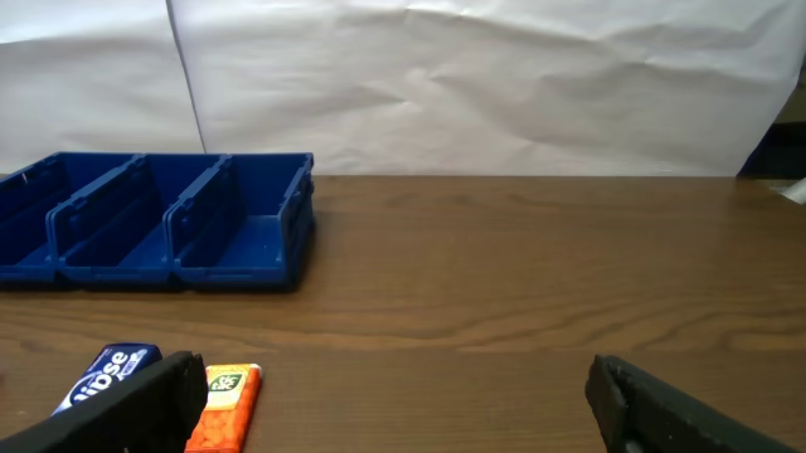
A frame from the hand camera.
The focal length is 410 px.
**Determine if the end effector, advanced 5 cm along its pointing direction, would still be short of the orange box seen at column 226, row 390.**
Yep.

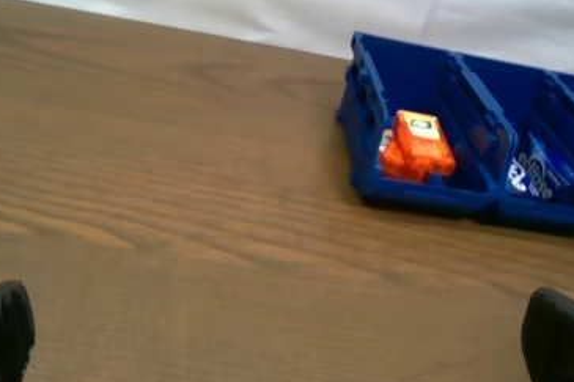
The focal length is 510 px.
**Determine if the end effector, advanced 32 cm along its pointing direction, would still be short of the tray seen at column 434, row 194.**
Nope.

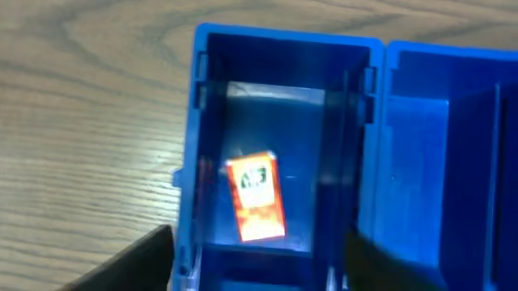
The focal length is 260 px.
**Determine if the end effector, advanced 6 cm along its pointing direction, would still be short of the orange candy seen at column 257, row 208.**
Yep.

